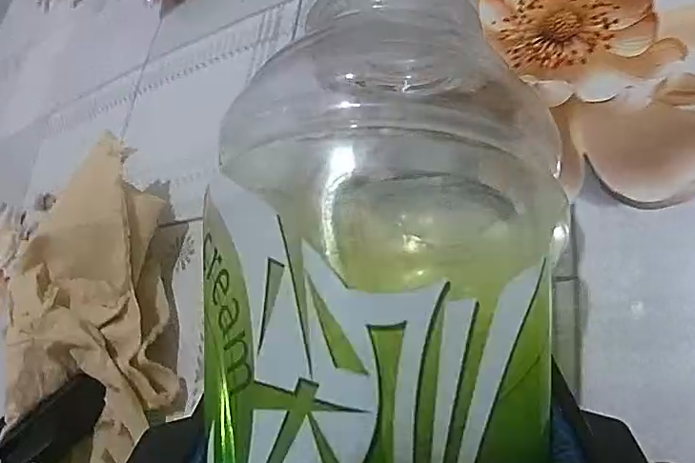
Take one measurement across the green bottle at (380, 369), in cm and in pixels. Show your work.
True size ≈ 5.1 cm
Endpoints: (205, 369), (548, 369)
Size in pixels = 548 - 205 = 343 px
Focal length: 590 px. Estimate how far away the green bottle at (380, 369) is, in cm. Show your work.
Depth = focal length * true size / size in pixels = 590 * 5.1 / 343 = 8.8 cm
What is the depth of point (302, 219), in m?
0.085
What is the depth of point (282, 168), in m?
0.089
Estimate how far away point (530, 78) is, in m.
0.159
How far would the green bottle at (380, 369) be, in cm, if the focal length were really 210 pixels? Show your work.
Depth = focal length * true size / size in pixels = 210 * 5.1 / 343 = 3.1 cm
